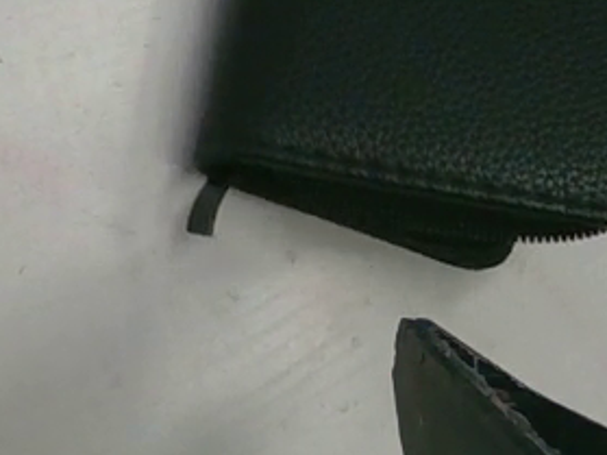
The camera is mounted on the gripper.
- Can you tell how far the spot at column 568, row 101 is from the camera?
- 205 mm
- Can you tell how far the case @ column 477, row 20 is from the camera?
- 209 mm
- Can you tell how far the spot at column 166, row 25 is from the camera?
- 222 mm
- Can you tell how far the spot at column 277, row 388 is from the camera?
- 223 mm
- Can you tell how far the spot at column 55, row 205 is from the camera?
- 199 mm
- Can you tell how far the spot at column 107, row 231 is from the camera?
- 205 mm
